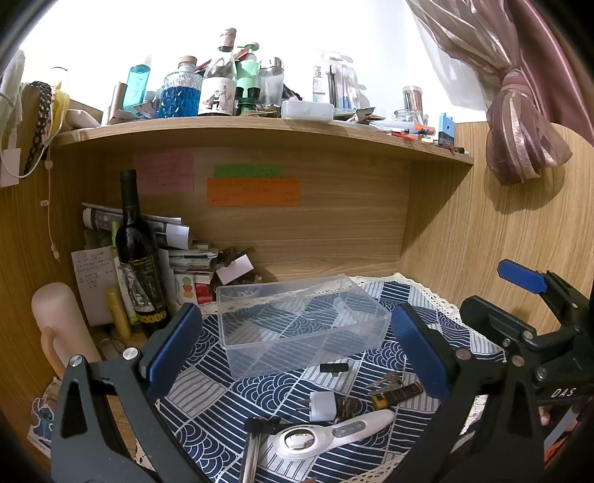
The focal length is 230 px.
Where in the image do you see the blue wave-patterned cloth, and how far from the camera (in cm)?
=> <208, 394>, 23.7 centimeters
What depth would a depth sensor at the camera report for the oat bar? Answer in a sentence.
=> There isn't an oat bar in this view.
Do you see a dark wine bottle anywhere? Answer yes or no.
=> Yes
Tell me how far into the scene the white handheld magnifier sits, measured from the camera. Tell me briefly.
=> About 17.5 centimeters from the camera.
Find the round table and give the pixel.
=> The camera can't see the round table from here.
What's the depth of the spot at <325, 122> in this frame? Tell me briefly.
=> 26.2 centimeters from the camera.
Estimate the true distance between the spot at <215, 304> and the spot at <216, 78>. Answer in a sentence.
=> It comes to 38.2 centimeters.
